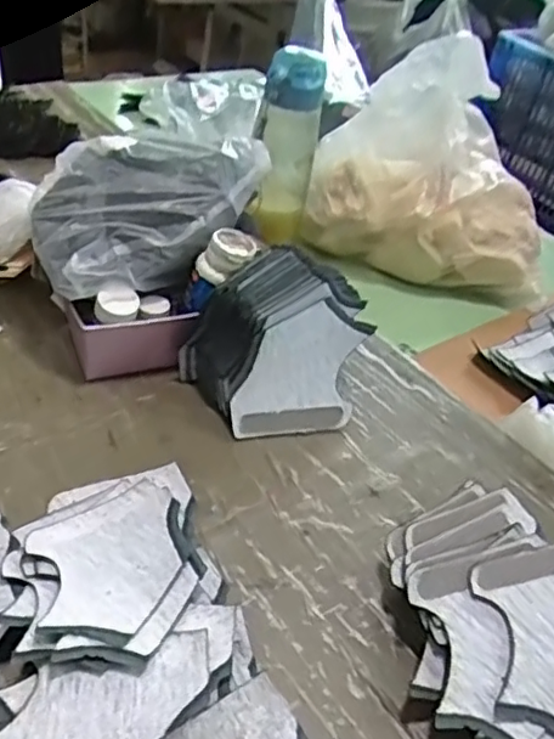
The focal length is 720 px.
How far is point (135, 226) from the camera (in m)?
0.591
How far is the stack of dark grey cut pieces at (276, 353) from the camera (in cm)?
61.0
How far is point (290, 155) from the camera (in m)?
0.800
